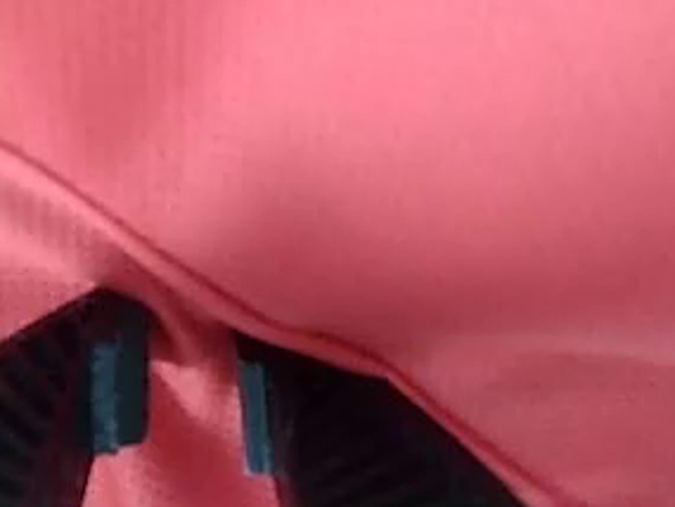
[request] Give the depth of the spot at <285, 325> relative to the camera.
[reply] Looks like 11.1cm.
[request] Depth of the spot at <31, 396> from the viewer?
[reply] It's roughly 10.2cm from the lens.
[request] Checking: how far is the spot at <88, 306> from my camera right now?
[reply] 11.0cm.
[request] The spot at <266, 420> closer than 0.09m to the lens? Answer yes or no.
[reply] No
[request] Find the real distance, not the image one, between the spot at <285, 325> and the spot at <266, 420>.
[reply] Roughly 1.0cm.
